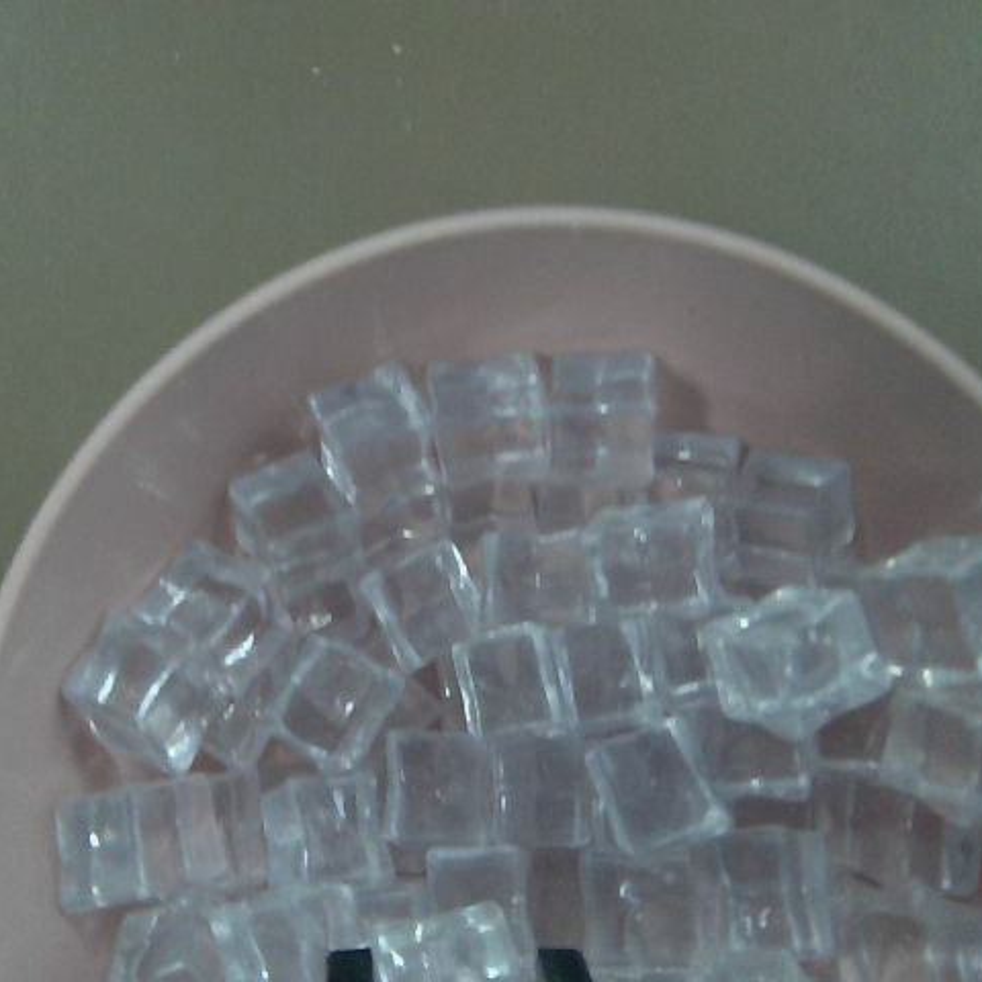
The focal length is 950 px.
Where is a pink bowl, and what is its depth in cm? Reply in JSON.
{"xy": [782, 356], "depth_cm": 18.3}
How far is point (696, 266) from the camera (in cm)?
17.2
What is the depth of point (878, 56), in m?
0.280
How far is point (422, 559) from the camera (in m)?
0.207
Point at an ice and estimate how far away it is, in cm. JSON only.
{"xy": [794, 659], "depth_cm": 18.1}
